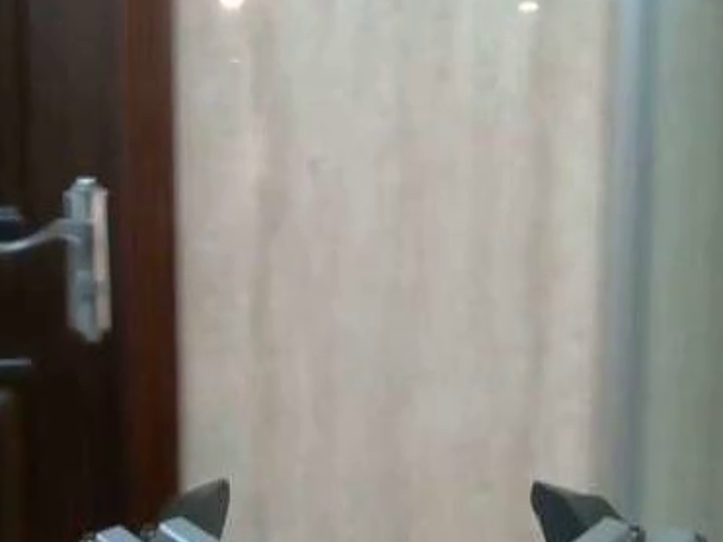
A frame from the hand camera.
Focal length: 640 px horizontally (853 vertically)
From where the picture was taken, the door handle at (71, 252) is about 75.8 cm away.
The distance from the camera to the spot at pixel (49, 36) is 75.0 cm.
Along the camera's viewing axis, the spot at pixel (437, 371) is 73.6 cm out.
